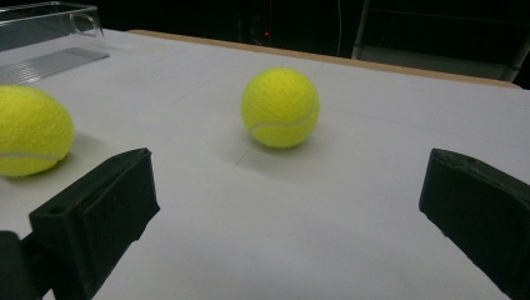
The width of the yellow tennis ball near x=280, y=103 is 2.4 inches.
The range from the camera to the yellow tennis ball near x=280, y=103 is 7.9 inches.
